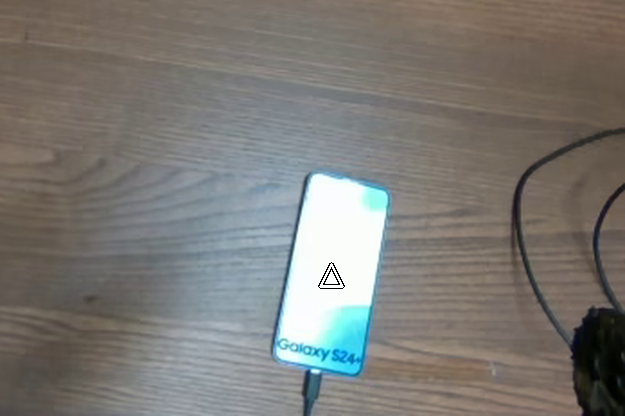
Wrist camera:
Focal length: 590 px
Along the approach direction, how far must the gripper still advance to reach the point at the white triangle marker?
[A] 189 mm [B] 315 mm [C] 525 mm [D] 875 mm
[B]

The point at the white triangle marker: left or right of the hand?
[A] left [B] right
[B]

